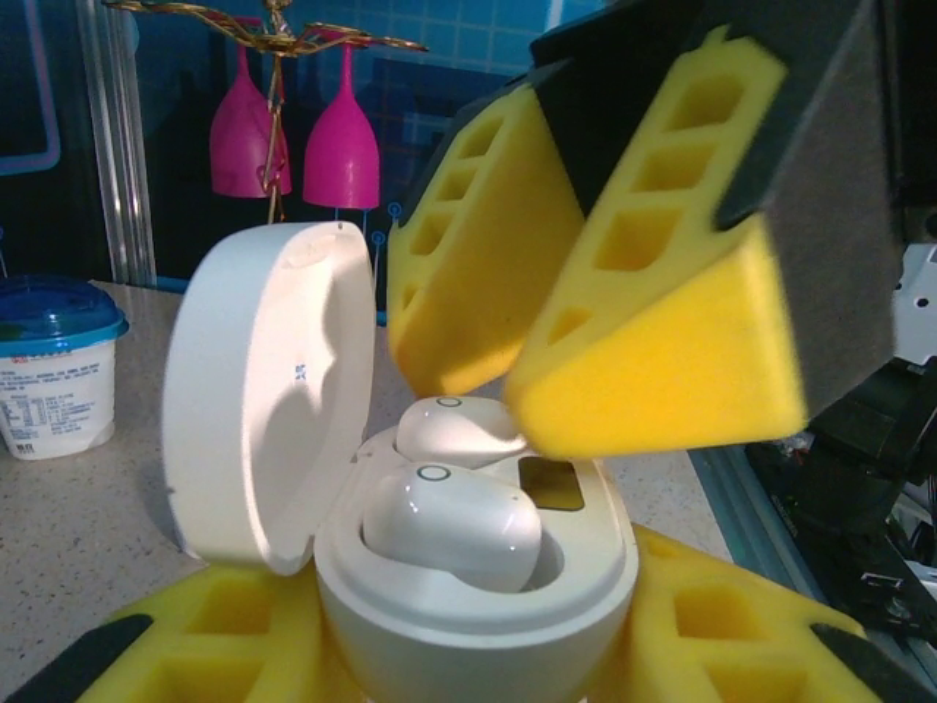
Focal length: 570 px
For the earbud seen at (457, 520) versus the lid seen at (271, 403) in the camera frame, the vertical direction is down.
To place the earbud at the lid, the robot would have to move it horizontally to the left in the image.
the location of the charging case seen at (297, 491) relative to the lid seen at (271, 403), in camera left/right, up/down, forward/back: 0.2 cm right, 1.3 cm down and 0.4 cm forward
